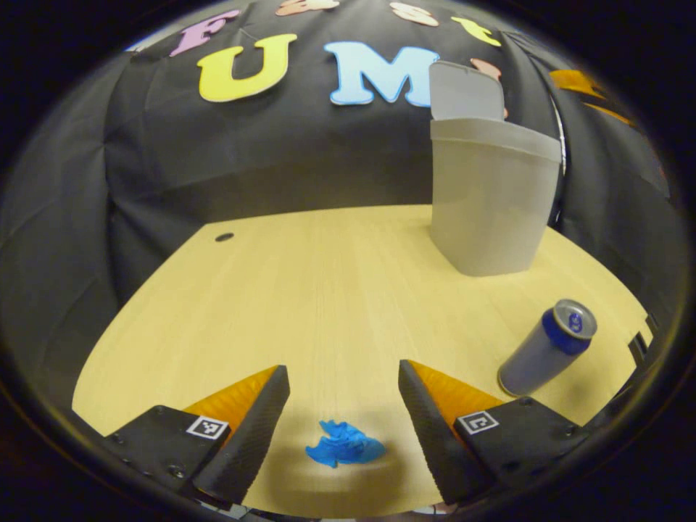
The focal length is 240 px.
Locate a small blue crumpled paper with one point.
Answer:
(344, 444)

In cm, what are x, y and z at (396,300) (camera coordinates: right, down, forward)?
(7.5, 6.9, 34.6)

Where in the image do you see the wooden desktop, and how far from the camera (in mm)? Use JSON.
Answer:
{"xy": [311, 289], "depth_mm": 380}

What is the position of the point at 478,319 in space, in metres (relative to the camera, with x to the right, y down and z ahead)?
(0.194, 0.096, 0.295)

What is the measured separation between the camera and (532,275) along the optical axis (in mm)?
377

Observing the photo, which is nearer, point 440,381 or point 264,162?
point 440,381

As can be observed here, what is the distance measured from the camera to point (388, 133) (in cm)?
64.4

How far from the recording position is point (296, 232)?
60.3cm

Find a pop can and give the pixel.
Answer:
(547,347)

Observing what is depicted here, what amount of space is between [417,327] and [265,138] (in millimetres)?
728

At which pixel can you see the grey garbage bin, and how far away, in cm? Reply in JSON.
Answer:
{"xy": [489, 195], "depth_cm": 31.5}

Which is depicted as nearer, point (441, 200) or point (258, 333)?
point (258, 333)

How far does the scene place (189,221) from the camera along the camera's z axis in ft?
2.43

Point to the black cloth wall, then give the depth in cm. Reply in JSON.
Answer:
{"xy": [275, 152], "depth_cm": 64.7}

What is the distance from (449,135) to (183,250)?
0.74 metres

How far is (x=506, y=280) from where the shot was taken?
1.219 feet

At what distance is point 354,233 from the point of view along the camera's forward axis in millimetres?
576

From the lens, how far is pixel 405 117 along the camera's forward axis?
2.010 ft

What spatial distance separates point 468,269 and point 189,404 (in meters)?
0.49

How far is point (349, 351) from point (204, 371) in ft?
0.63

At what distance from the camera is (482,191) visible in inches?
12.57

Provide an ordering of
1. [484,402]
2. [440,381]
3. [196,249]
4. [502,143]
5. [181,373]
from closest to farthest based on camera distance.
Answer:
[484,402] → [440,381] → [181,373] → [502,143] → [196,249]
